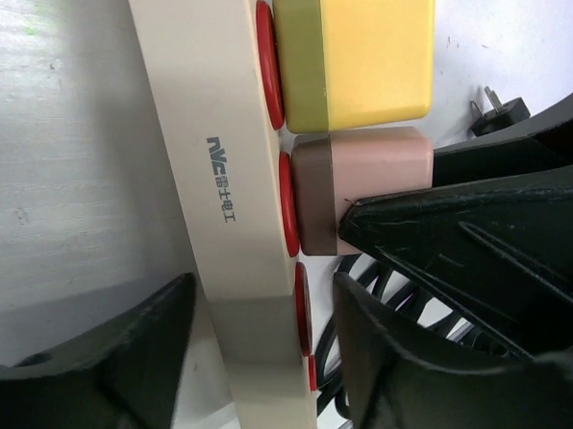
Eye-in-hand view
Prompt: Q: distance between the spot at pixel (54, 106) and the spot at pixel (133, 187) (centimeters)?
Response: 3.4

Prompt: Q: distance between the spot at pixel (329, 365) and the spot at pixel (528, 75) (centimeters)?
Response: 35.0

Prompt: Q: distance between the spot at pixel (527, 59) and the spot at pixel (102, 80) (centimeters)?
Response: 40.0

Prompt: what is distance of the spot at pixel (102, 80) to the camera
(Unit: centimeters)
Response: 11.4

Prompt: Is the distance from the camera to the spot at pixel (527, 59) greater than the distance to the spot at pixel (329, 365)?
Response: Yes.

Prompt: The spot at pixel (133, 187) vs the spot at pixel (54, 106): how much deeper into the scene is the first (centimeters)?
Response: 2.1

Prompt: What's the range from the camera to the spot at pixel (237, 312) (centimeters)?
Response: 12.5

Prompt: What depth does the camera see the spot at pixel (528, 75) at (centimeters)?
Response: 37.5

